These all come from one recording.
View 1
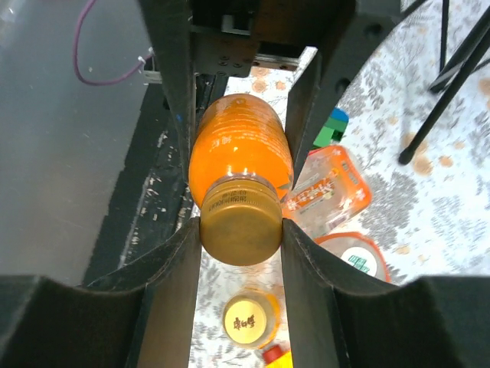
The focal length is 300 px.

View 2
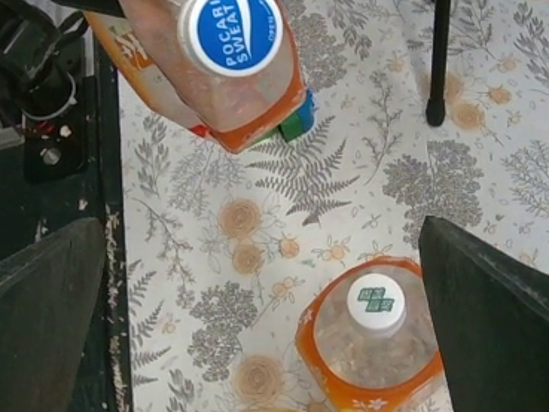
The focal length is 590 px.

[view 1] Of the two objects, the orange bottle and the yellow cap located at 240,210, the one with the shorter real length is the yellow cap.
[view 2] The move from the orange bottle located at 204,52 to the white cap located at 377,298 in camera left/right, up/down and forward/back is 7.4 cm right, 10.3 cm down and 12.1 cm forward.
